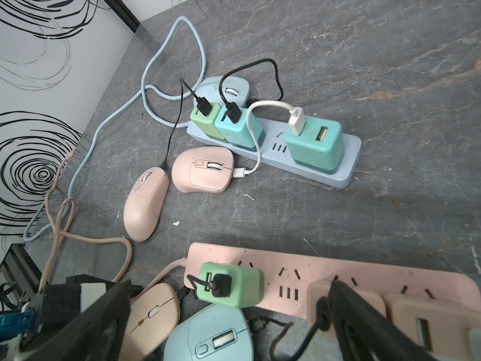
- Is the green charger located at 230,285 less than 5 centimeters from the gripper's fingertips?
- nope
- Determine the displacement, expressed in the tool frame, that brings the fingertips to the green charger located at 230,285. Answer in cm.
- left 0.1 centimeters, down 4.8 centimeters and forward 3.9 centimeters
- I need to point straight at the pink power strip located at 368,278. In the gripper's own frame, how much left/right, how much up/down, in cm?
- right 10.0 centimeters and down 4.4 centimeters
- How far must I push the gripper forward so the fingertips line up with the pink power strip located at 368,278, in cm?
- ~4.2 centimeters
